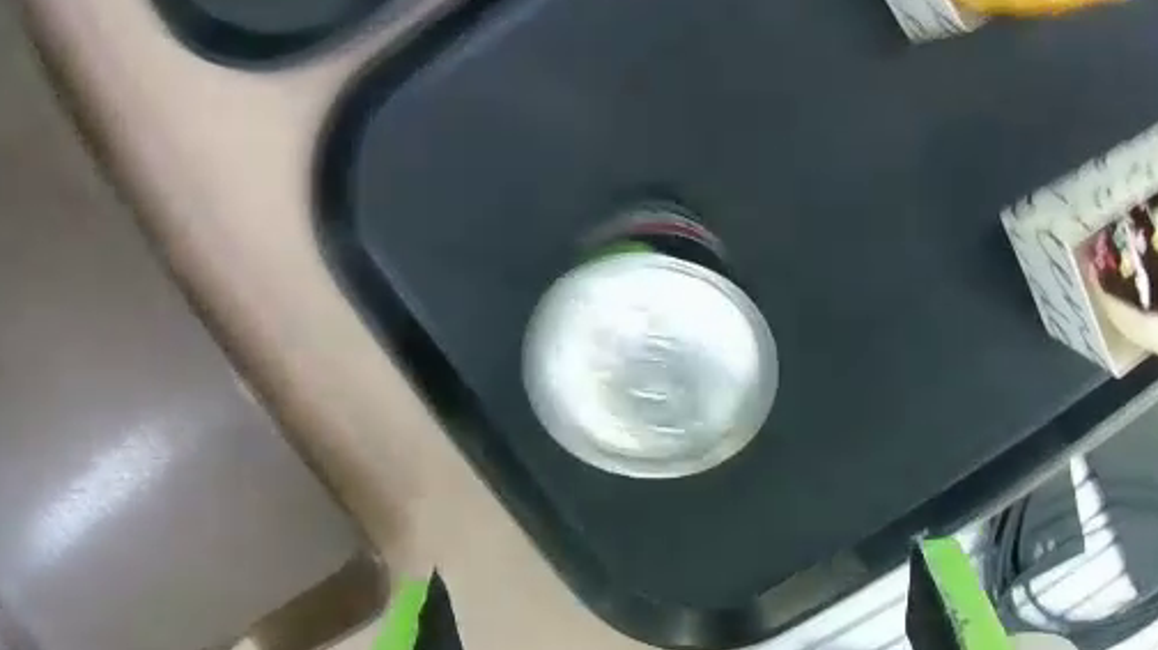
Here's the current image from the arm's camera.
In camera coordinates, the can at (651,350) has a depth of 18.2cm.
From the image, the width of the can at (651,350) is estimated at 5.4cm.
